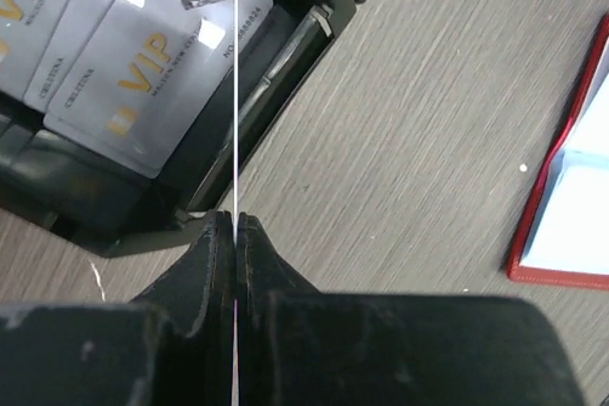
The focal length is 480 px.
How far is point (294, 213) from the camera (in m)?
0.25
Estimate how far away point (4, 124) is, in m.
0.17
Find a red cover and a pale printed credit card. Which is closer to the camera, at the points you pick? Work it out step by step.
Red cover: at (518, 272), depth ≈ 29.0 cm
Pale printed credit card: at (158, 57), depth ≈ 19.3 cm
Depths: 19.3 < 29.0
Answer: pale printed credit card
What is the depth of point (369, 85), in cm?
23.5
